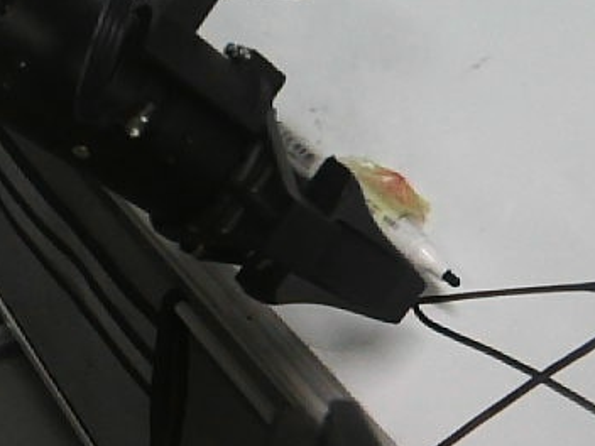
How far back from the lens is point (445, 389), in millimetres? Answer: 331 millimetres
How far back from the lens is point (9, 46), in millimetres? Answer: 239 millimetres
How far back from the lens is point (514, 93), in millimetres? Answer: 362 millimetres
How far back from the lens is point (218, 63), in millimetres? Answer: 268 millimetres
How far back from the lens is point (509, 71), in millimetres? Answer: 367 millimetres
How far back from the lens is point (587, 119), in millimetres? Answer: 342 millimetres
